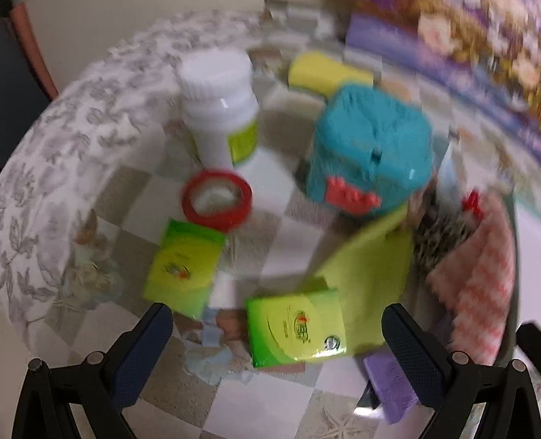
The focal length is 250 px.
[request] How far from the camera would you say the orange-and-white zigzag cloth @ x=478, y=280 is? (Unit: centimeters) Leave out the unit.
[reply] 13.2
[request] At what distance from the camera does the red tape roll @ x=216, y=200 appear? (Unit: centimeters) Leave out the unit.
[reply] 20.9
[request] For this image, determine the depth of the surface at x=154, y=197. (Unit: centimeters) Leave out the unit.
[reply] 20.8
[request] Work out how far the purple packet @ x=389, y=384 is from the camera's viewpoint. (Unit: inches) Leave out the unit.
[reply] 5.1
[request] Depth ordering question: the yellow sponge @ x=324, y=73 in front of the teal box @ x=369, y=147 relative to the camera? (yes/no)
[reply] no
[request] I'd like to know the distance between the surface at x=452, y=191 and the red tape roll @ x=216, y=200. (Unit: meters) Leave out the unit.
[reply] 0.218
